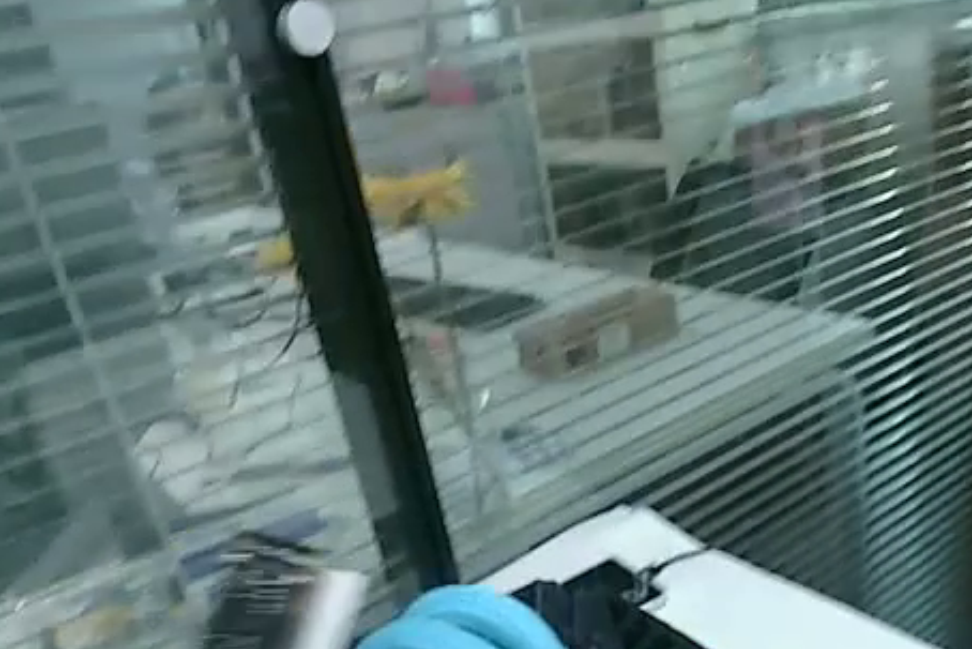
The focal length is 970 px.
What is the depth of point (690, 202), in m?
0.86
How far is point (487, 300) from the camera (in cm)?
77.5
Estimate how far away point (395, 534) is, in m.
0.79
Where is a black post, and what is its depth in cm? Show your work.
Pixel: (294, 99)
Opposite edges: (300, 275), (376, 253)
Apparent size = sqrt((376 - 300)^2 + (275 - 253)^2) = 79 px
True size ≈ 5.6 cm
Depth = focal length * true size / apparent size = 970 * 5.6 / 79 = 68.8 cm
